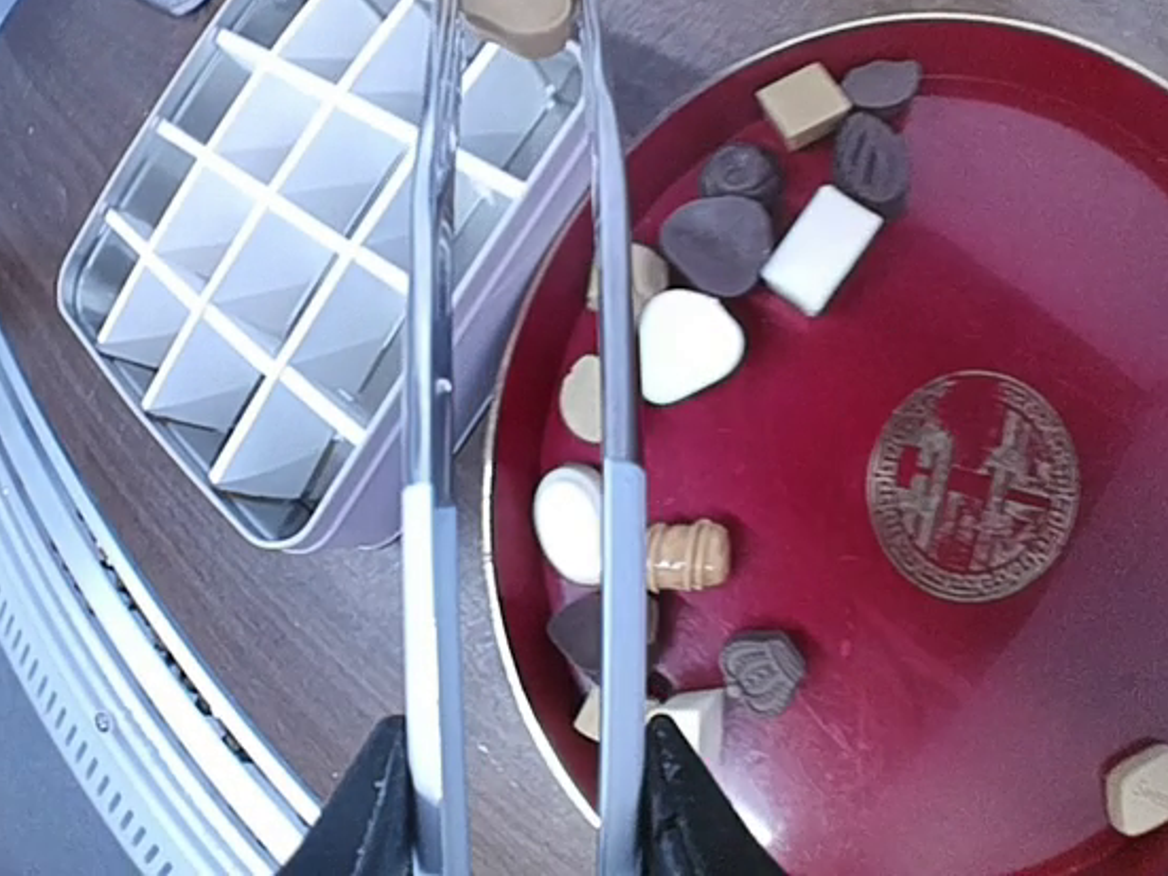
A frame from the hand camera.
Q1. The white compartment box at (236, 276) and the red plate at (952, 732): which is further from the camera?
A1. the white compartment box

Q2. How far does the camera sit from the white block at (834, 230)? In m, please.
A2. roughly 0.200 metres

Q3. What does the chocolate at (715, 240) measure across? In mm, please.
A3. roughly 35 millimetres

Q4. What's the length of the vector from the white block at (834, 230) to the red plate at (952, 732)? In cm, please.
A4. roughly 16.0 centimetres

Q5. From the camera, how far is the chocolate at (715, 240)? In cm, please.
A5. roughly 21.1 centimetres

